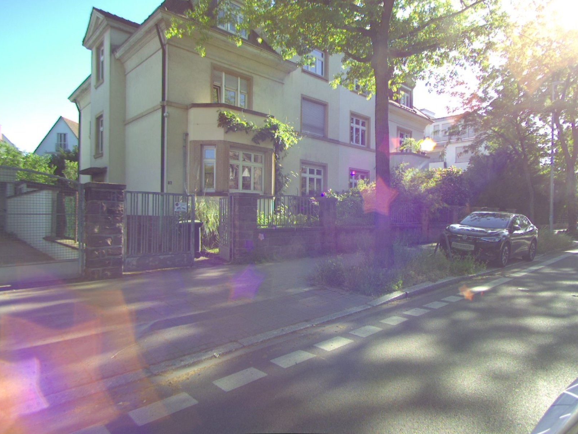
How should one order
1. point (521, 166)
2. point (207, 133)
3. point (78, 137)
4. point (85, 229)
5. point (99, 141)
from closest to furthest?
1. point (85, 229)
2. point (207, 133)
3. point (99, 141)
4. point (78, 137)
5. point (521, 166)

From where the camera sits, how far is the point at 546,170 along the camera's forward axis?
32692mm

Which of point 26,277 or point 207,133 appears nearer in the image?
point 26,277

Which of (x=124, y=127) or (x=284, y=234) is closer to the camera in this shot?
(x=284, y=234)

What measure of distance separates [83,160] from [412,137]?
66.4 feet

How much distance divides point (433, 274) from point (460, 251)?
12.2ft

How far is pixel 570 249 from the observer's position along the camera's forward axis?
52.4ft

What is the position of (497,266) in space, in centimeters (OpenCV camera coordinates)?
(601, 137, 1038)

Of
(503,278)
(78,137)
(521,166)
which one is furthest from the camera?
(521,166)

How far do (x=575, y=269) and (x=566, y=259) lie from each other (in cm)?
261

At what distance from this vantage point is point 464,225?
11.4m

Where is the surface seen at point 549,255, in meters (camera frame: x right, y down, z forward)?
(9.90, 1.40, 13.71)

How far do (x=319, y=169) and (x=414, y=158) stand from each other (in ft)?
24.0

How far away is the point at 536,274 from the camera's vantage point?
363 inches

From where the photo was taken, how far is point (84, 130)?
21197mm

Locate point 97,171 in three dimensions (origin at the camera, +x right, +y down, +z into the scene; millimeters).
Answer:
(-8954, -2032, 16684)

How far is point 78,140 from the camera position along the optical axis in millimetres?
21752

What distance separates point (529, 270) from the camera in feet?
32.7

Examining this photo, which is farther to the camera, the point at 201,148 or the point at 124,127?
the point at 124,127

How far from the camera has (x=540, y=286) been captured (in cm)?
777

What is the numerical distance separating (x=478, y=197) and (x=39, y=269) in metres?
28.5

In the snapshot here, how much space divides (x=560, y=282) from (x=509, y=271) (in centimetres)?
152

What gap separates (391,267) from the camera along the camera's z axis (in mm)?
7940
